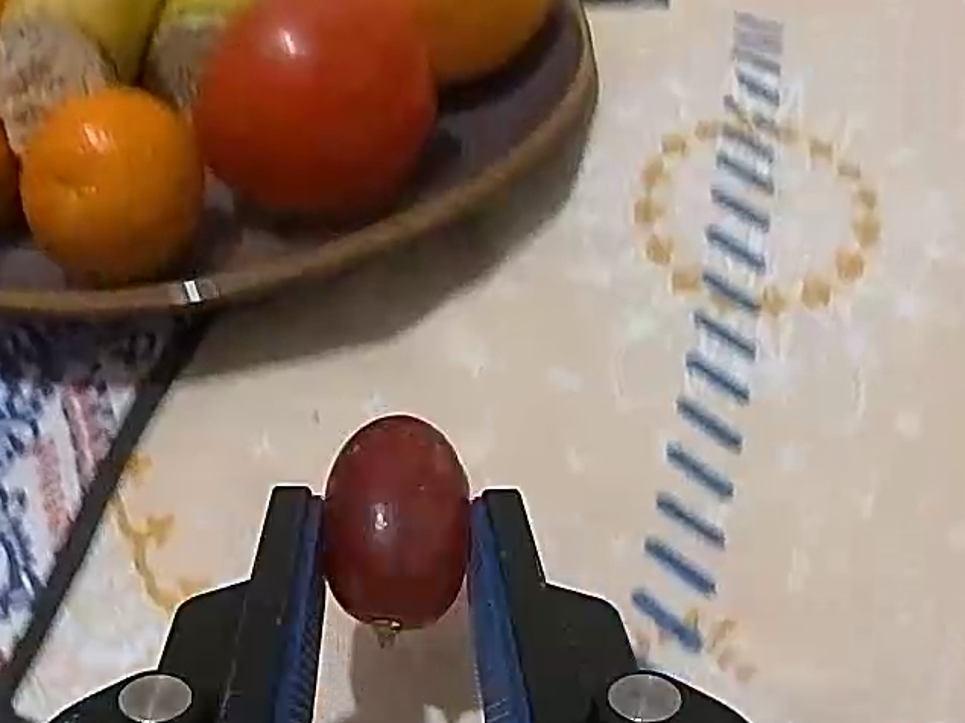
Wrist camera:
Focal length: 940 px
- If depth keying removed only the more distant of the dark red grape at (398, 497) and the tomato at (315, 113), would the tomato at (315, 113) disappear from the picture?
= yes
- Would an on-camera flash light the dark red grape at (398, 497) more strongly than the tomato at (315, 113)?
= yes
